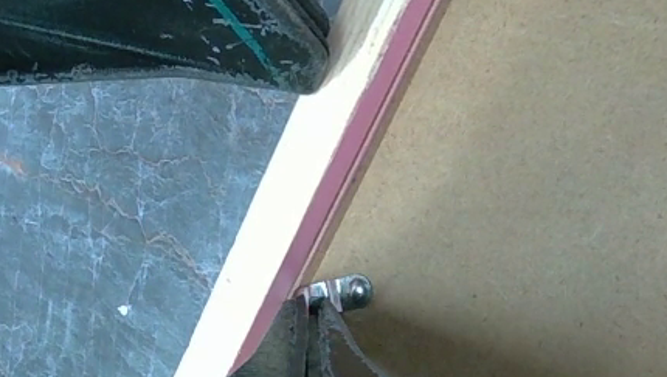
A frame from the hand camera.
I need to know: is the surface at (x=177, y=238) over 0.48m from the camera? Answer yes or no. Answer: No
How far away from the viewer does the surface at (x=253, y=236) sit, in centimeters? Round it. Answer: 15
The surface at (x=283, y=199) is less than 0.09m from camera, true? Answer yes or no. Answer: No
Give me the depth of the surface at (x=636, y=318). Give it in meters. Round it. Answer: 0.11
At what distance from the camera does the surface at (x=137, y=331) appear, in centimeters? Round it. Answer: 21
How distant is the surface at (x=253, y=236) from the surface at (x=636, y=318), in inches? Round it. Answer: 3
